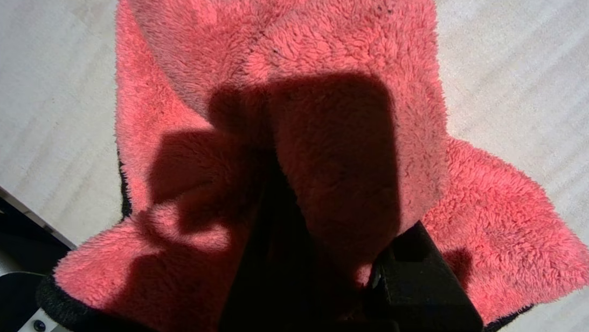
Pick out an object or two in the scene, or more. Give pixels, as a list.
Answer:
- cloth (300,56)

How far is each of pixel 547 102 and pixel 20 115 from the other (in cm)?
21.4

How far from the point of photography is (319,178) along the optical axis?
0.087m

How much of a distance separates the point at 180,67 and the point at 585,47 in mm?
150

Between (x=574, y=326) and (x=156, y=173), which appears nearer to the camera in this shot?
(x=156, y=173)

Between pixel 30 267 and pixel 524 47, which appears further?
pixel 30 267

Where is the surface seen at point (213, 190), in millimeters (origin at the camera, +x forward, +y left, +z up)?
(112, 26, -8)

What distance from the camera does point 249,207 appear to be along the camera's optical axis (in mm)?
114

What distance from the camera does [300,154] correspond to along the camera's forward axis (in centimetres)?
8.9

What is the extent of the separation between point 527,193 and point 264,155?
8.8 centimetres

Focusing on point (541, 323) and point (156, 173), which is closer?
point (156, 173)

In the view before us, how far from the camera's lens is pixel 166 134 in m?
0.115

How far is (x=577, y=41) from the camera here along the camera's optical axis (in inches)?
5.10

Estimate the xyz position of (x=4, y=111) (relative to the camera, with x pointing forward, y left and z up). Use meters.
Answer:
(0.148, 0.122, 0.023)

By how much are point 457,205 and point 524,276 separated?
0.029 m

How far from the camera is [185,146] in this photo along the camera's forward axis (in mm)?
114

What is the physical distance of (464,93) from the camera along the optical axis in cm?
13.4

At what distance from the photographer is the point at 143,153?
0.378ft
